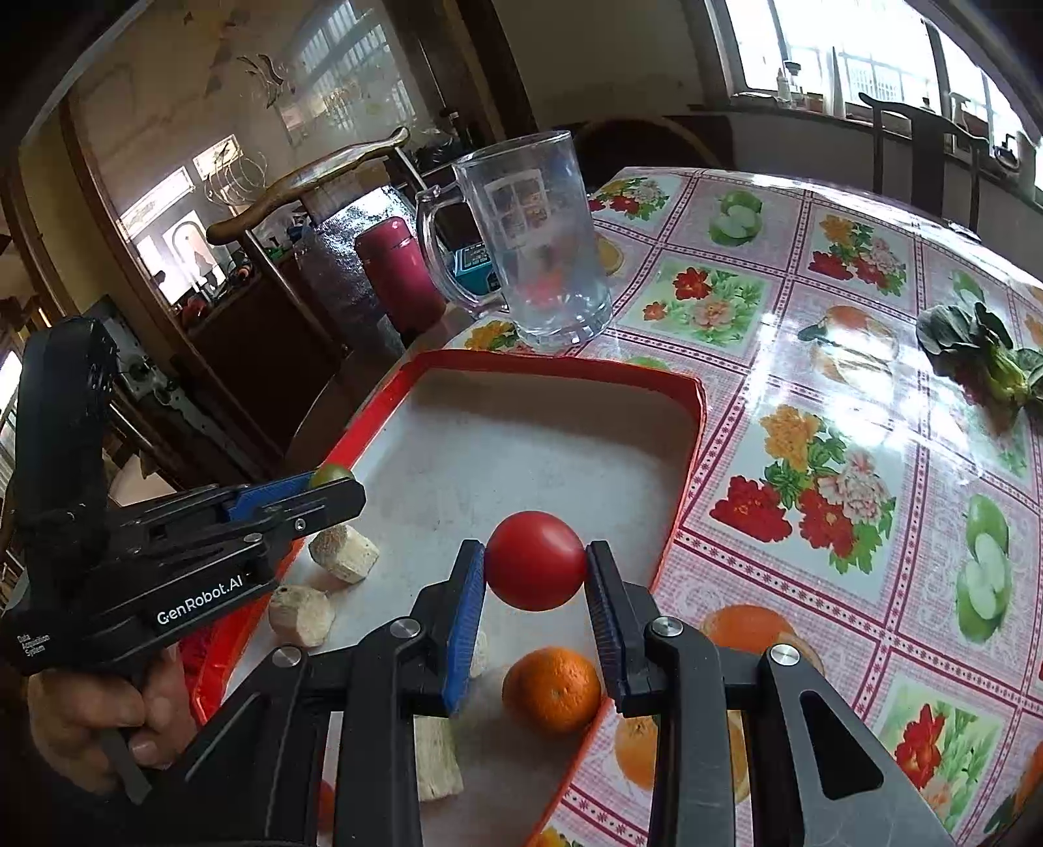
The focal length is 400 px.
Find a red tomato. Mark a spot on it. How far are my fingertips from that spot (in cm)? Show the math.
Where the fingertips would meet: at (535, 558), depth ~ 12.9 cm
Red tomato: at (534, 557), depth ~ 11.2 cm
Forward = object depth - fingertip depth = 11.2 - 12.9 = -1.7 cm
Right of the fingertips ~ -0.1 cm
Down from the fingertips ~ -0.5 cm
Total distance = sqrt(forward**2 + right**2 + down**2) = sqrt((-1.7)**2 + (-0.1)**2 + (-0.5)**2) = 1.8 cm
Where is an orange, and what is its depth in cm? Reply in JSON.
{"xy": [552, 689], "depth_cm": 12.0}
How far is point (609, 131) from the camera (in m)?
1.24
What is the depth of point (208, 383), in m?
0.81
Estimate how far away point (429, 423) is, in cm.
27.2
